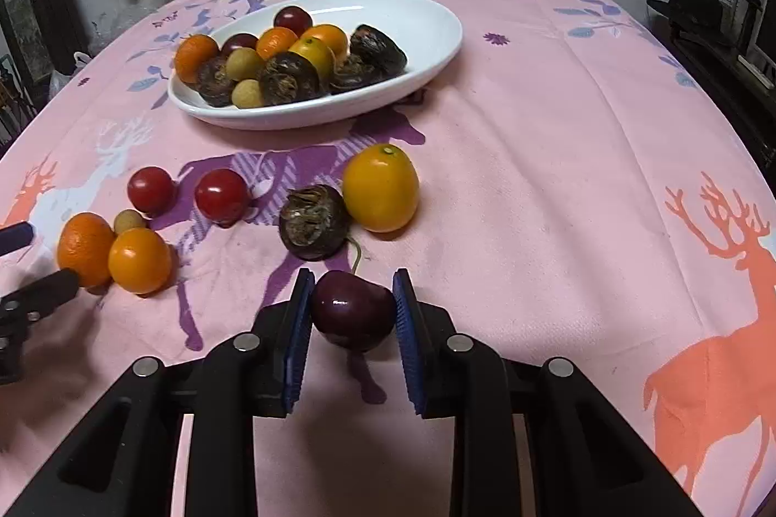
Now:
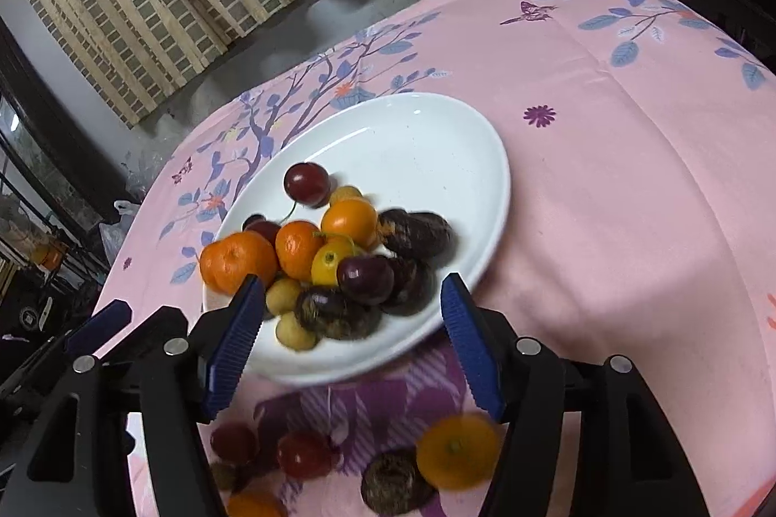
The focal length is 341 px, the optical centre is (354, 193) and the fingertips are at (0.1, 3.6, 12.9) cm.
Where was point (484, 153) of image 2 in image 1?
[445, 30]
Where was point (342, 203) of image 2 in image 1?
[322, 27]
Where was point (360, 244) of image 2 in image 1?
[332, 48]
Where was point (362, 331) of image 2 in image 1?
[309, 97]
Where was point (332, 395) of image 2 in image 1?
[264, 158]
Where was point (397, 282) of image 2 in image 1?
[354, 73]
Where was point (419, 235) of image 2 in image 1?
[384, 45]
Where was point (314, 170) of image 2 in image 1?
[304, 16]
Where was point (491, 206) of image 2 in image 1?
[439, 55]
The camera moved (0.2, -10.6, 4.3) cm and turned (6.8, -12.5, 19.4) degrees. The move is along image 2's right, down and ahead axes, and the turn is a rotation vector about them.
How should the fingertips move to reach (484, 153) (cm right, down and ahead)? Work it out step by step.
Same point in image 1: (445, 30)
Lens distortion: too large to triangulate
Estimated depth: about 21.0 cm
Right of the camera: about 8.5 cm
Down from the camera: about -2.6 cm
Offset = (right, down, depth) - fingertips = (8.5, -2.6, 21.0) - (0.1, 3.6, 12.9) = (8.4, -6.2, 8.1) cm
Between the fingers? no
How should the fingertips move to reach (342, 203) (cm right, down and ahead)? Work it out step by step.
Same point in image 1: (322, 27)
Lens distortion: too large to triangulate
Estimated depth: about 22.3 cm
Right of the camera = (x - centre x) * depth / focal length = (342 - 354) * 22.3 / 341 = -0.8 cm
Down from the camera = (y - centre y) * depth / focal length = (203 - 193) * 22.3 / 341 = 0.7 cm
Offset = (right, down, depth) - fingertips = (-0.8, 0.7, 22.3) - (0.1, 3.6, 12.9) = (-0.9, -2.9, 9.4) cm
Between the fingers? no
